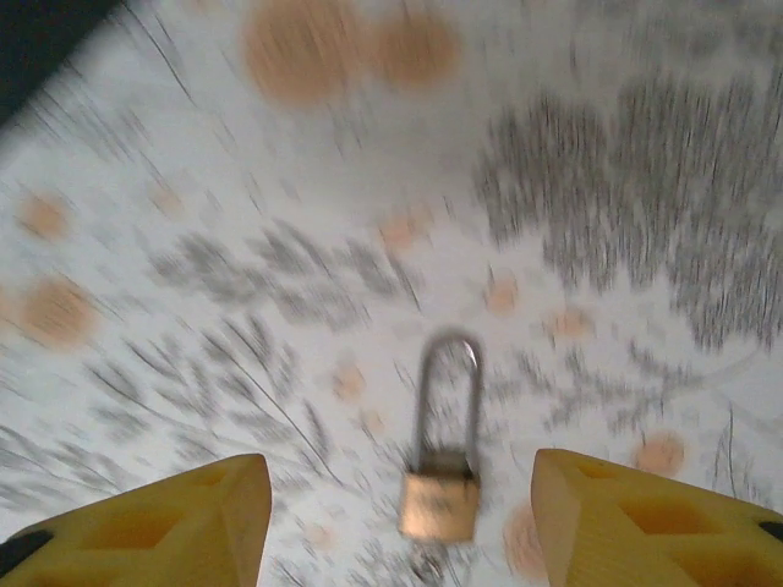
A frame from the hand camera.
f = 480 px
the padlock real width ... 1.0 inches
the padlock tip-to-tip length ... 3.3 inches
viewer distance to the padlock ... 7.2 inches
